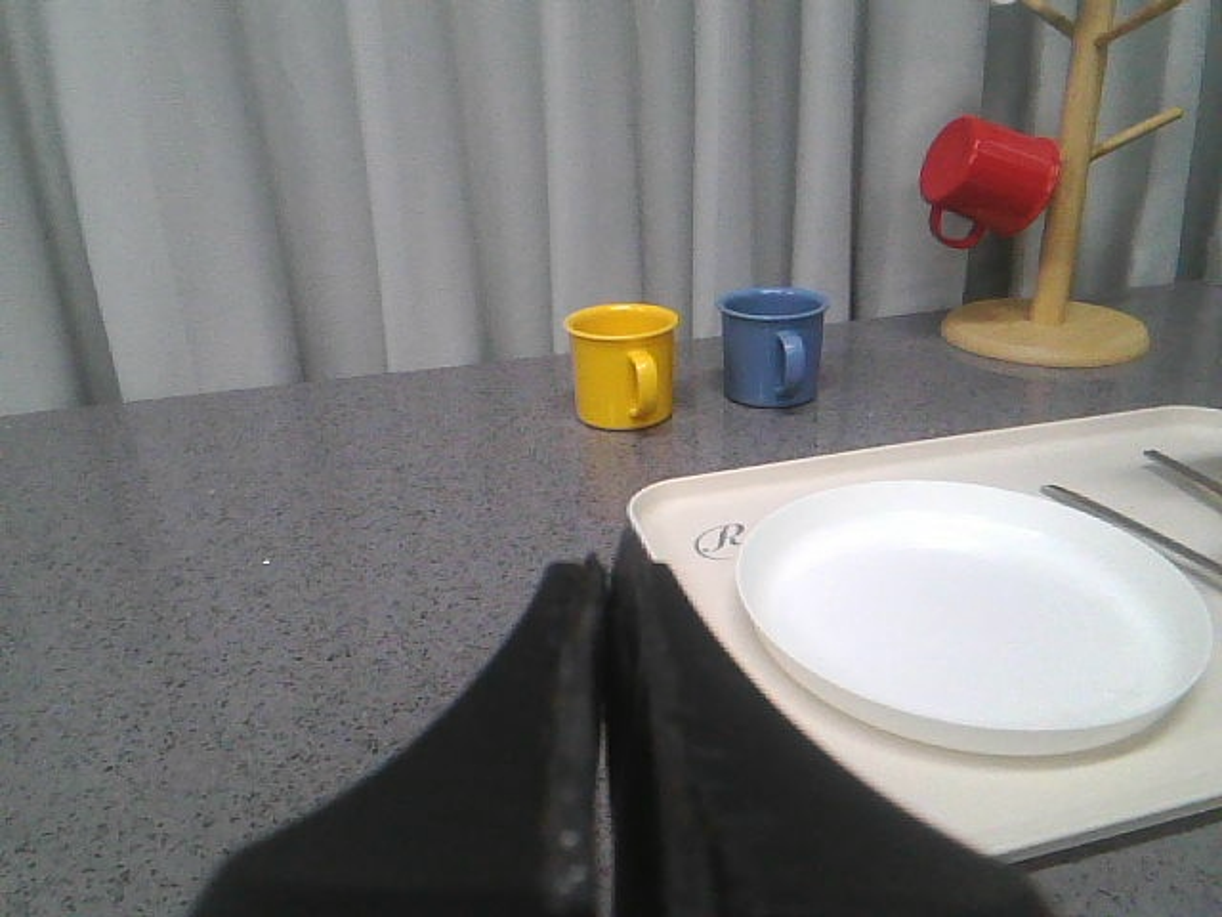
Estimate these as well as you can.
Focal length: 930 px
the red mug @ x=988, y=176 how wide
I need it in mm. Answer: about 98 millimetres
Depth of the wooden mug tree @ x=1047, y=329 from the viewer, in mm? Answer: about 758 millimetres
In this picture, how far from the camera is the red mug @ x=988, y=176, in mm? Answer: about 681 millimetres
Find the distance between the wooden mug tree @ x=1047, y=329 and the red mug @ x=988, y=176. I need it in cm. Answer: about 15.0 centimetres
